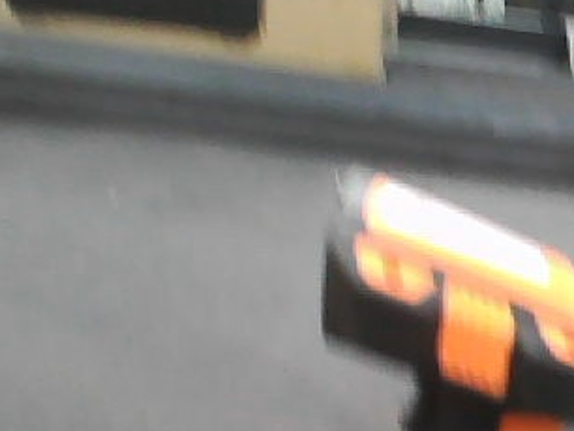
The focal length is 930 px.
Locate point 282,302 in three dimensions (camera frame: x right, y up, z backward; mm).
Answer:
(-3, -56, -601)

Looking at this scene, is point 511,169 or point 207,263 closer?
point 207,263

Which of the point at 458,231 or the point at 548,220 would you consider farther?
the point at 548,220

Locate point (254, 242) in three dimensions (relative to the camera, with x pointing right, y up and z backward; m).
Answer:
(-0.024, -0.020, -0.685)

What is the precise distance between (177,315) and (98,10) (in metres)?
0.425

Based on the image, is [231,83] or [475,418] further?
[231,83]

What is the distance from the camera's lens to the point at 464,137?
0.840 metres

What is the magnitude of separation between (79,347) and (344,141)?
39.5cm

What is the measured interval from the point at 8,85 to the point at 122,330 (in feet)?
1.442

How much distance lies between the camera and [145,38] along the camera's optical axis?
35.72 inches

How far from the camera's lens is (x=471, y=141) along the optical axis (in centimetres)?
83.9

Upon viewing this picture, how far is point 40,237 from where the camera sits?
0.678 meters

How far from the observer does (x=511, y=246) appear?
0.291 metres

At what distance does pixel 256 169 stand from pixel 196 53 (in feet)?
0.461

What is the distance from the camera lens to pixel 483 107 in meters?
0.830

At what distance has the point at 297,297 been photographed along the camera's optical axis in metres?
0.608

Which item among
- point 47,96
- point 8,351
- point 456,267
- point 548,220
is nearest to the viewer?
point 456,267

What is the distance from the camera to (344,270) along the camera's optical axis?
0.259 m

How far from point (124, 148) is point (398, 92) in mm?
249

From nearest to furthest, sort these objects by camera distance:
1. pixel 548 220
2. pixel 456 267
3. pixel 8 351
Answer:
pixel 456 267, pixel 8 351, pixel 548 220

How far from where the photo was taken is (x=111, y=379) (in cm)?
51.3

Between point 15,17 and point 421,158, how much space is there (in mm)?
401

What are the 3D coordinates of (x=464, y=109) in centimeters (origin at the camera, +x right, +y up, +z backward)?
(16.0, 9.7, -83.2)
